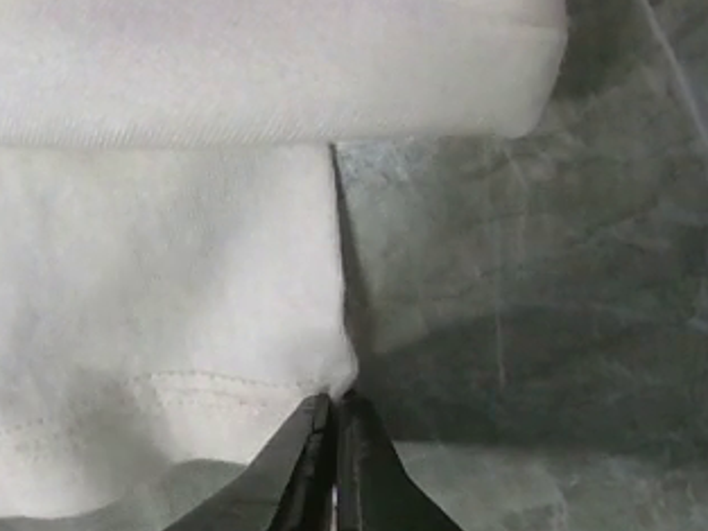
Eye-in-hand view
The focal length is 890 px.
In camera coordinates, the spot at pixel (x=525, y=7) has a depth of 9.0 centimetres.
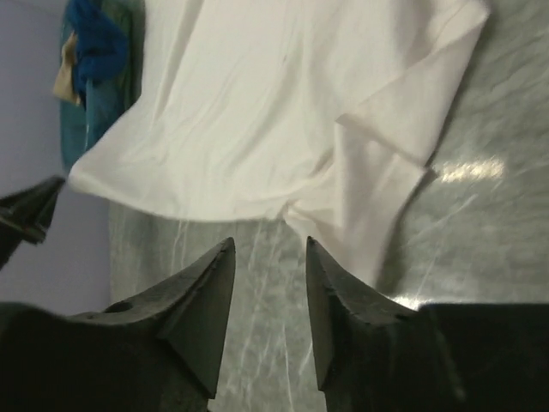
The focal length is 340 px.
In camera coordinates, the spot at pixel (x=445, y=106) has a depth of 21.8 centimetres.
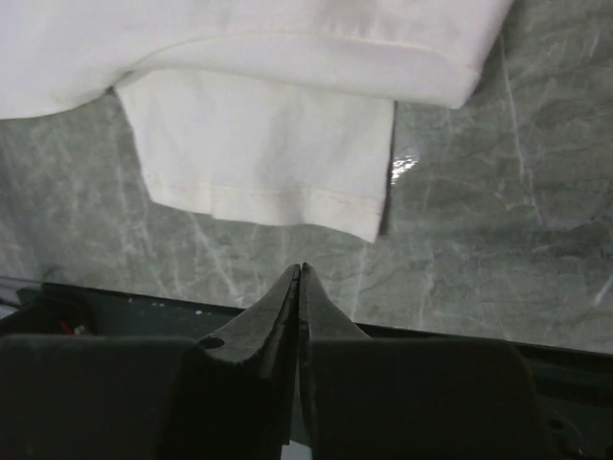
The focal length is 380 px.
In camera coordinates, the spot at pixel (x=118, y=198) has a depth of 30.8 centimetres.
